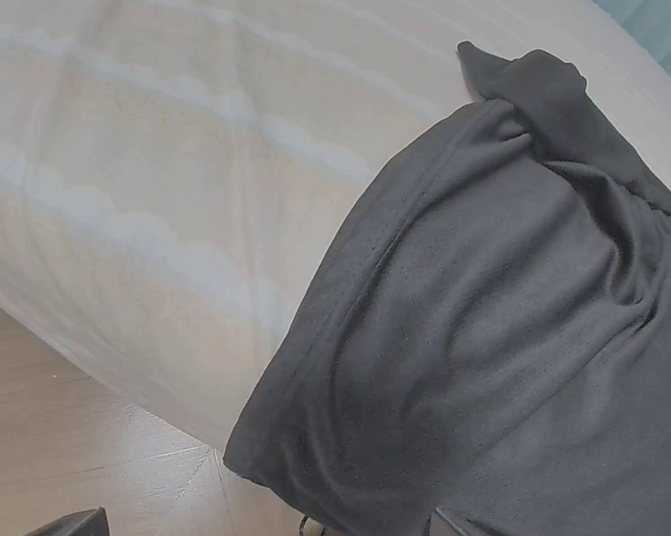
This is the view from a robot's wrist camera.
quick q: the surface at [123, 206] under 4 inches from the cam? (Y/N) N
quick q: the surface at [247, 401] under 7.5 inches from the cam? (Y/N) Y
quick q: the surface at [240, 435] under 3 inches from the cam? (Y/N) N
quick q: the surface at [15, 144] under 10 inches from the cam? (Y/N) Y
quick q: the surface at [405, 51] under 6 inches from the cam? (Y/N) N
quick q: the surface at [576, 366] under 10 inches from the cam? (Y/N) Y
